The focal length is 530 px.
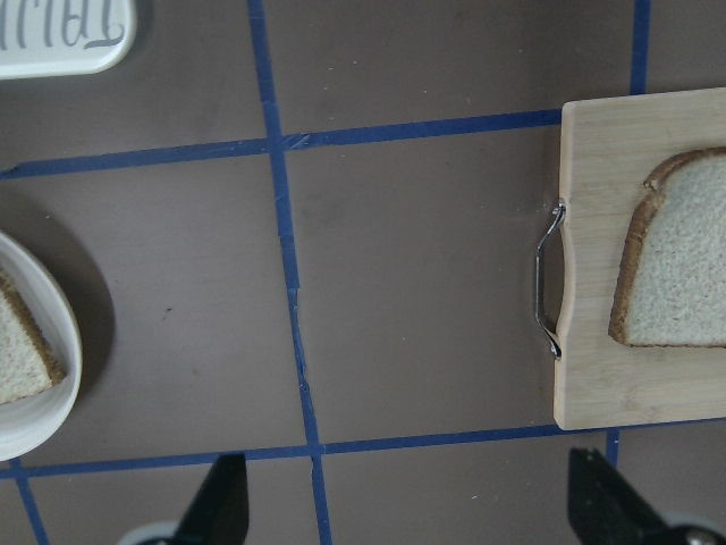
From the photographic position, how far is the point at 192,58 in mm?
333

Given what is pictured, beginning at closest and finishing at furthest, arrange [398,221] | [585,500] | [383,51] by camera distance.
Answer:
[585,500] → [383,51] → [398,221]

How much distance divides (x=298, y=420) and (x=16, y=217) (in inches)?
9.83

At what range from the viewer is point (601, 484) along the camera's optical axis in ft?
0.41

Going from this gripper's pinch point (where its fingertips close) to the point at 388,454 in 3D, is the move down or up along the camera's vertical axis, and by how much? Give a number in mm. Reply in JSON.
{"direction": "down", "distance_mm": 88}

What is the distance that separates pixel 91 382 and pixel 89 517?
5.14 inches

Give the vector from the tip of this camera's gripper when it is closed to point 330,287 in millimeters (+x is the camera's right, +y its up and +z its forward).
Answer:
(-37, 47, 220)

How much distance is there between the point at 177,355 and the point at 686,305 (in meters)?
0.36

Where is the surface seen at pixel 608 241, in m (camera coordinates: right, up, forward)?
(0.164, 0.021, 0.355)

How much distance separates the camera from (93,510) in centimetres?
44.1

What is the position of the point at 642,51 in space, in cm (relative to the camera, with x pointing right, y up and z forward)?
(17.5, 13.9, 33.1)

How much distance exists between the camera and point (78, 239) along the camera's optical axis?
370 mm

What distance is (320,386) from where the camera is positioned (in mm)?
404

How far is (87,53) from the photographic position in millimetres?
331

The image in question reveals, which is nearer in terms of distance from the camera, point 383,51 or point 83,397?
point 383,51

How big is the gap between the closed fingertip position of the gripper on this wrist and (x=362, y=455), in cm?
27.8

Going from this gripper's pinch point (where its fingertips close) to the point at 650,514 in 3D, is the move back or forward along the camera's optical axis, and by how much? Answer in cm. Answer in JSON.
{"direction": "back", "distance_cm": 4.9}

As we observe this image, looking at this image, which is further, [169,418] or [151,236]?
[169,418]

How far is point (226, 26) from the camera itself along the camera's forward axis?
0.33 m

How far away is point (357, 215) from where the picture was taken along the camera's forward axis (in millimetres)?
364

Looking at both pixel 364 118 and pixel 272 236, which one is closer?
pixel 364 118

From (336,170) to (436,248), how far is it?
3.45 inches

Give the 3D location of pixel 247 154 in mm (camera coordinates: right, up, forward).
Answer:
(-78, 78, 352)

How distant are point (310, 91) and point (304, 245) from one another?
10.3cm

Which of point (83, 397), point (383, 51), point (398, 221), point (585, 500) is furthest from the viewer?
point (83, 397)

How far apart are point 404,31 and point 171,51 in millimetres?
147

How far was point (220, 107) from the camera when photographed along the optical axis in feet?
1.12
